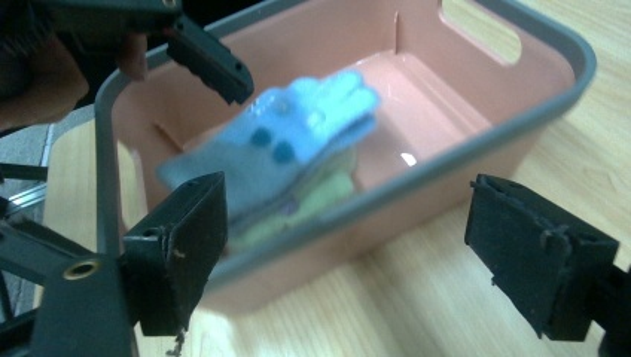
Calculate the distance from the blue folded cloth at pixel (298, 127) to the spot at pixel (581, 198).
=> 0.191 metres
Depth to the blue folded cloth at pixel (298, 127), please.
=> 0.189 metres
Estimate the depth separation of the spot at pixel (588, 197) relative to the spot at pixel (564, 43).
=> 0.039 metres
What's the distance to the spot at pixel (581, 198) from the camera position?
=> 0.211 metres
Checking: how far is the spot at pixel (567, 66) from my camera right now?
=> 0.173 metres
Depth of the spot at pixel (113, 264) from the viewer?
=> 0.060 metres
